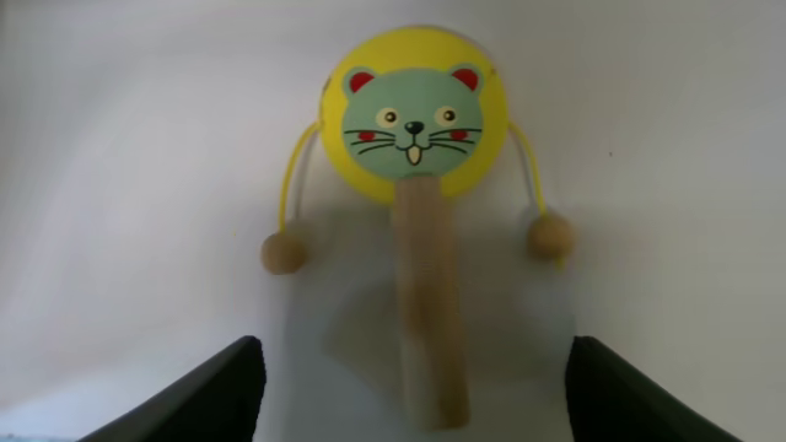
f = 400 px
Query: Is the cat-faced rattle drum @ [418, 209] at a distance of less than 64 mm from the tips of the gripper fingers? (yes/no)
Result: yes
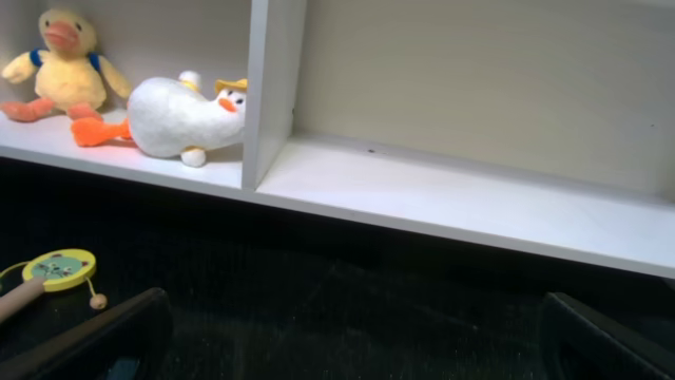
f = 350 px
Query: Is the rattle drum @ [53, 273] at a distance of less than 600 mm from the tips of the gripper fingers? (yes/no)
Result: yes
